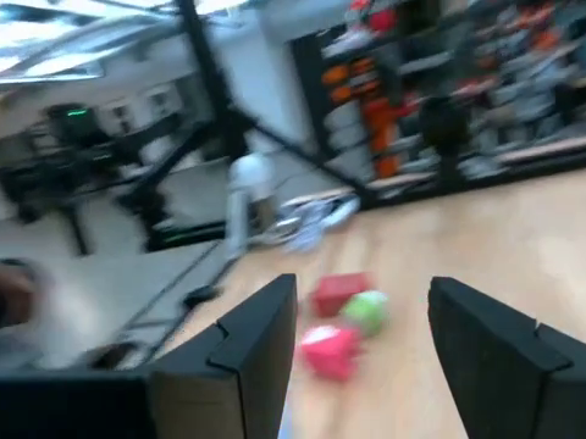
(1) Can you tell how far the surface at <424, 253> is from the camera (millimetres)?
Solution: 485 mm
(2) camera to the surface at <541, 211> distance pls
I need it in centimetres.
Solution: 49.0 cm
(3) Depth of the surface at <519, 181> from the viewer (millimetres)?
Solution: 606 mm
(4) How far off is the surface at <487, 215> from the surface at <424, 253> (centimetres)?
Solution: 12.5 cm
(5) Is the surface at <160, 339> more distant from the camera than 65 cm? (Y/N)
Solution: N
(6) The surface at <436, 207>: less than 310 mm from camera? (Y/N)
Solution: N
